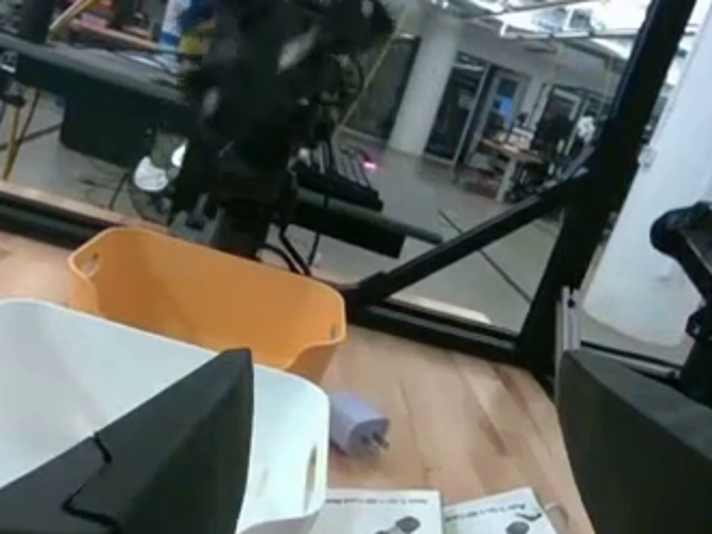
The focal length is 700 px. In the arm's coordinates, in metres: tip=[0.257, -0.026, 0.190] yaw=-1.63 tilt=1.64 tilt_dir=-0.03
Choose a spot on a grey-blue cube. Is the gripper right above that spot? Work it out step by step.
Grey-blue cube: at (358, 429)
Spot straight below the gripper: below the image
Gap right in the image ≈ 0.063 m
Gap up in the image ≈ 0.372 m
Image right, in the arm's axes = (cos(yaw), sin(yaw)) = (cos(-1.63), sin(-1.63)) = (-0.059, -0.998)
Image up, in the arm's axes = (-sin(yaw), cos(yaw)) = (0.998, -0.059)
Move = gap right * image right + gap up * image up = 0.063 * (-0.059, -0.998) + 0.372 * (0.998, -0.059) = (0.368, -0.085) m
Target = tip + move = (0.257, -0.026) + (0.368, -0.085) = (0.625, -0.111) m
Length of the move = sqrt(0.368^2 + (-0.085)^2) = 0.378 m
Lined up (within 0.02 m)? 0.378 >= 0.02, so no
